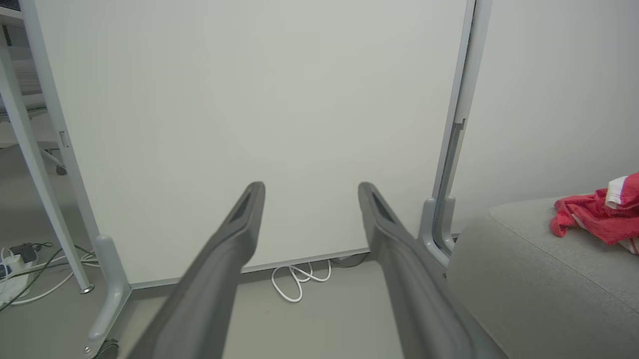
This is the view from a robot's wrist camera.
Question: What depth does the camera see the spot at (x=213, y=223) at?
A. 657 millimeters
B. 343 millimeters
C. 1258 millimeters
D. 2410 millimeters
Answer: A

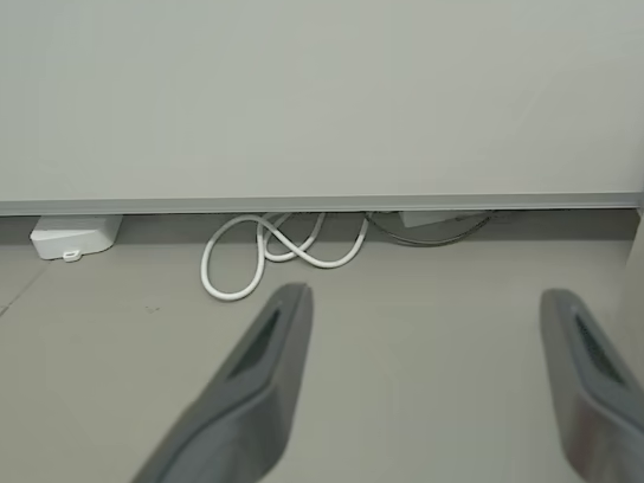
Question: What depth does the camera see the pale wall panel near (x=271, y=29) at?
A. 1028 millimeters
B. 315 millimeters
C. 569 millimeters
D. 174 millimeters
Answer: C

